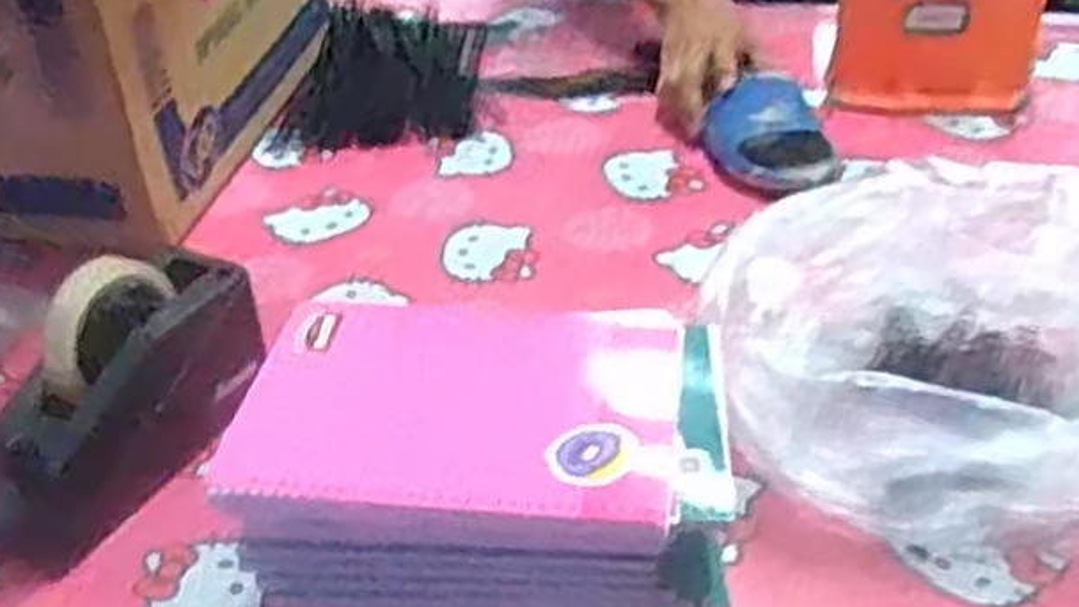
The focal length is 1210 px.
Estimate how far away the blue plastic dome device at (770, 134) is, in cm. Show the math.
Opposite edges: (699, 140), (830, 140)
Real size ≈ 10.2 cm
Size in pixels = 830 − 699 = 131 px
Depth = focal length × real size / size in pixels = 1210 × 10.2 / 131 = 94.2 cm
